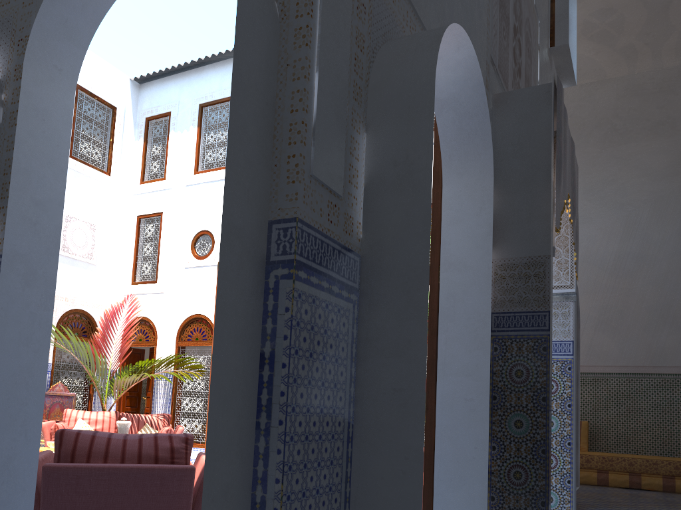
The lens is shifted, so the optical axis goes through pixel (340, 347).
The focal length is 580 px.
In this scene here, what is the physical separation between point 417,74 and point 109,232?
7.18 m

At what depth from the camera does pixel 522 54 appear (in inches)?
140

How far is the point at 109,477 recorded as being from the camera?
2326 millimetres

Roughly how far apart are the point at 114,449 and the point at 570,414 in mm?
2608

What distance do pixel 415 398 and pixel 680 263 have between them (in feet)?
22.8

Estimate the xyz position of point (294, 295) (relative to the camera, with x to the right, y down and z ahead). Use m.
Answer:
(-0.09, -0.10, 1.17)

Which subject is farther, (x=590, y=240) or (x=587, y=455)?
(x=590, y=240)

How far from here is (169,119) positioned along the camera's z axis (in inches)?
312

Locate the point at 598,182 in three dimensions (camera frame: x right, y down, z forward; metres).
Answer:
(3.33, -2.13, 7.52)

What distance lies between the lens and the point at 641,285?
282 inches

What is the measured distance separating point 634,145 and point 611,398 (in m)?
3.23

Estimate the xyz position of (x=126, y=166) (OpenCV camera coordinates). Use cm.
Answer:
(-296, -250, 804)

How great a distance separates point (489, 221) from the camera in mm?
1982

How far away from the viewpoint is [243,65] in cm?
115

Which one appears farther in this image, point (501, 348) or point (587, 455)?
point (587, 455)

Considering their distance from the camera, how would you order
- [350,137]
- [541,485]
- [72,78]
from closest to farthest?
1. [350,137]
2. [72,78]
3. [541,485]

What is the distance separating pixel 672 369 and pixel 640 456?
3.94ft

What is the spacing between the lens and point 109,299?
7.77 m

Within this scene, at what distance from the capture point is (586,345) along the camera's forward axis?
7353 millimetres

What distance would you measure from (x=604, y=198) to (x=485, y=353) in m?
6.54

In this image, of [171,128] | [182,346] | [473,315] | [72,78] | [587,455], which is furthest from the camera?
[171,128]

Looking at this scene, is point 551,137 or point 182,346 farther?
point 182,346

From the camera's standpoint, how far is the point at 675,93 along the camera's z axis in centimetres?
723
